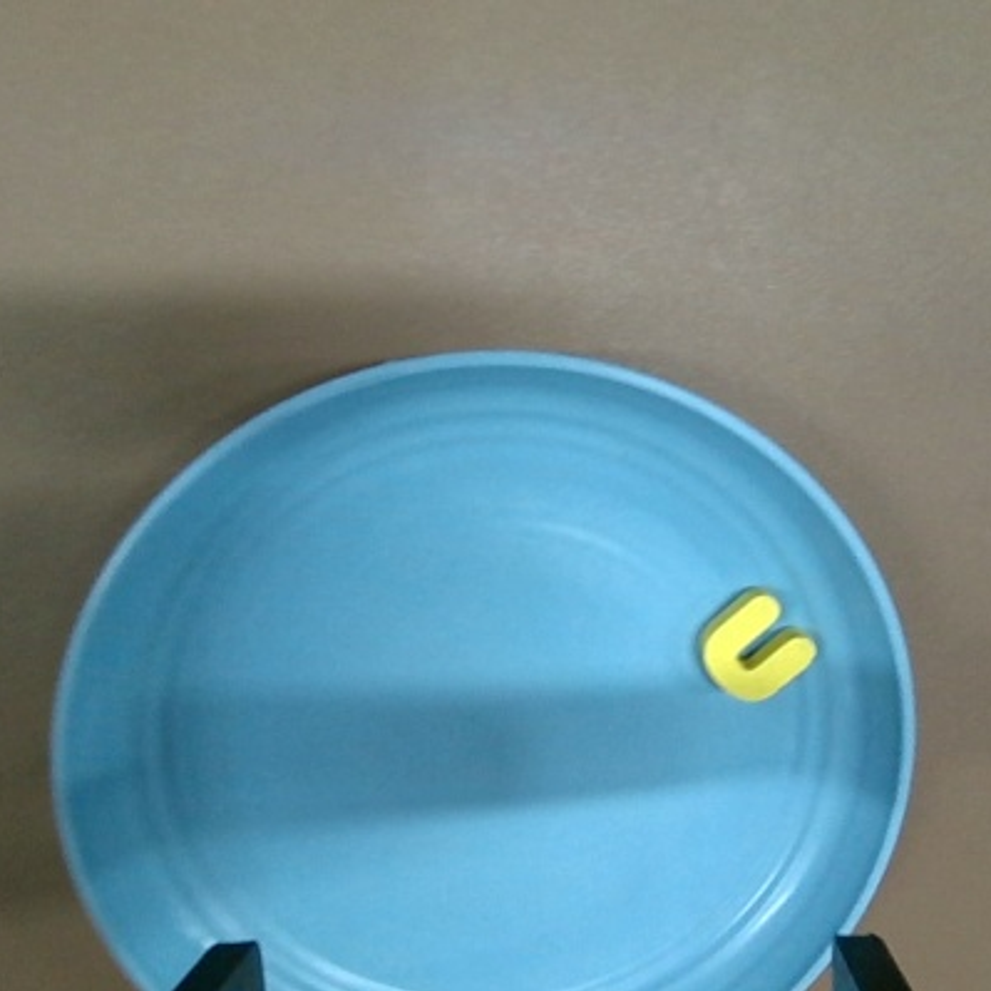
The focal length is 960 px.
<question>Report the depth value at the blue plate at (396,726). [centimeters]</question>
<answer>23.7</answer>
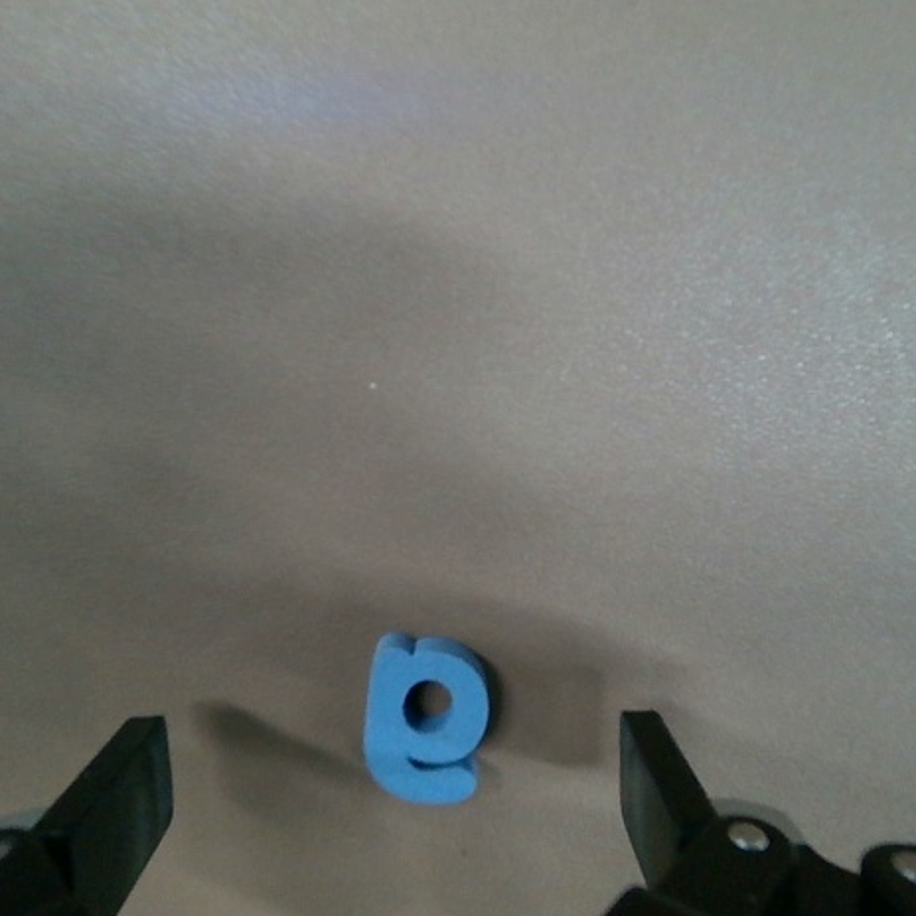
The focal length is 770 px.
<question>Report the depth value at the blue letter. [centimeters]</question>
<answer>15.0</answer>
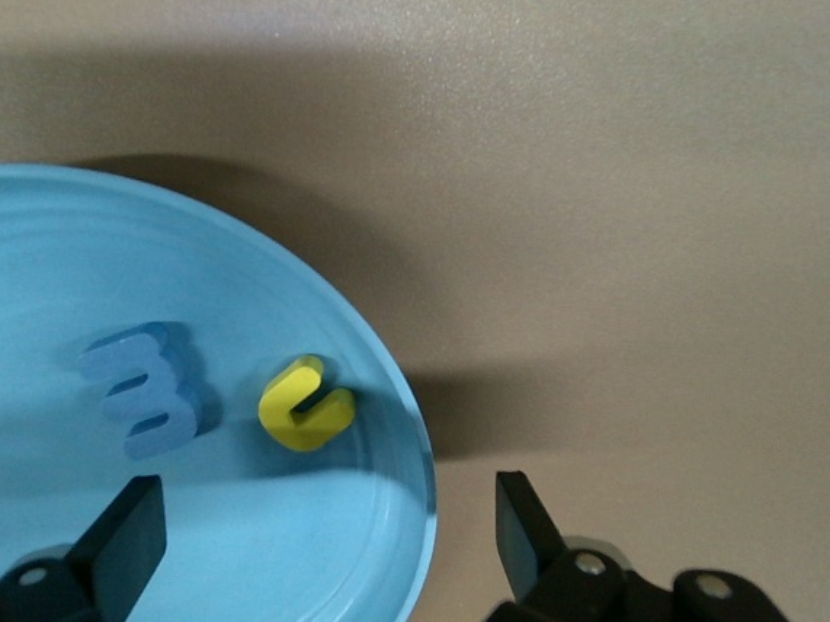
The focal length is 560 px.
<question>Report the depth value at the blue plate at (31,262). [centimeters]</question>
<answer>14.8</answer>
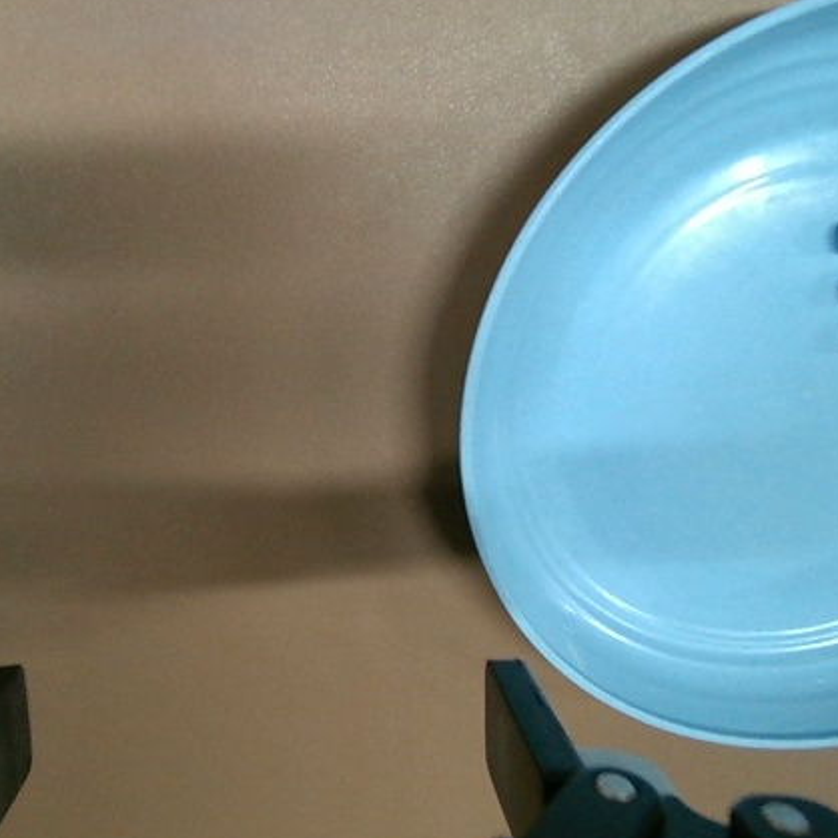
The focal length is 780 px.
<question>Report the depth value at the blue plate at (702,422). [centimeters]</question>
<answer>21.1</answer>
